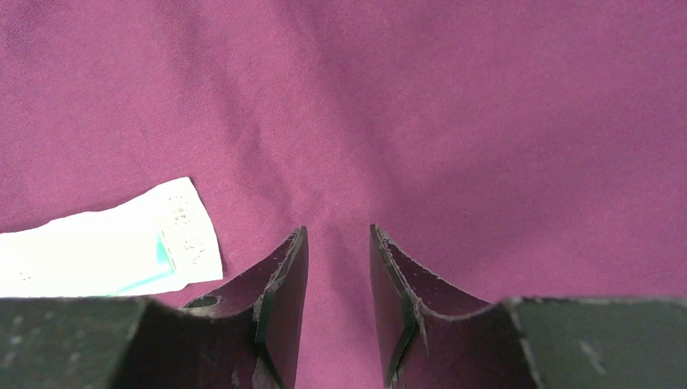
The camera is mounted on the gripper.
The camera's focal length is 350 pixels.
Question: How far forward is the cloth near (471,123), measured from the fingertips along where the gripper points? Reply in plain English.
Answer: The fingertips would come level with the cloth near (471,123) after a forward move of 0.065 m.

Question: left or right of the jaws: the cloth near (471,123)
Reply in plain English.
Answer: Horizontally, the cloth near (471,123) is offset from the gripper to the right.

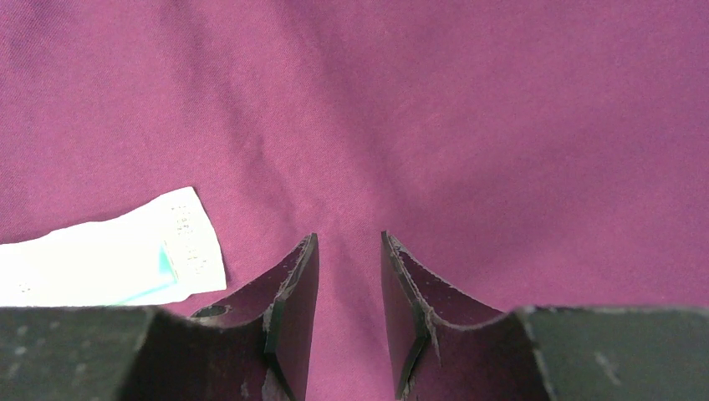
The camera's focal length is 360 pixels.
Question: How far forward is the cloth near (483,125), measured from the fingertips along where the gripper points? Reply in plain English.
Answer: The fingertips would come level with the cloth near (483,125) after a forward move of 0.072 m.

Question: left or right of the jaws: the cloth near (483,125)
Reply in plain English.
Answer: Horizontally, the cloth near (483,125) is offset from the gripper to the right.

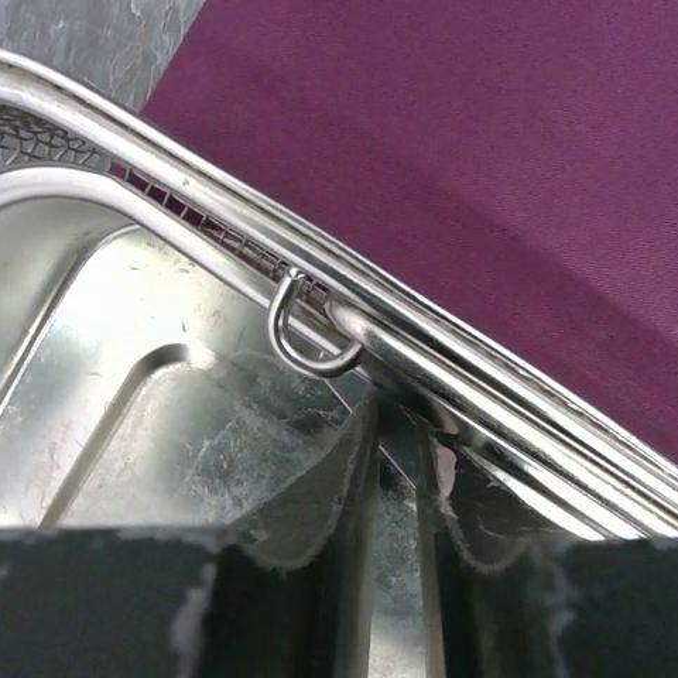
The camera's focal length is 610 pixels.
Question: How far forward is the cloth near (670,182), measured from the fingertips along where the gripper points? Reply in plain English.
Answer: The fingertips would come level with the cloth near (670,182) after a forward move of 0.045 m.

Question: left or right of the jaws: the cloth near (670,182)
Reply in plain English.
Answer: Horizontally, the cloth near (670,182) is offset from the gripper to the right.

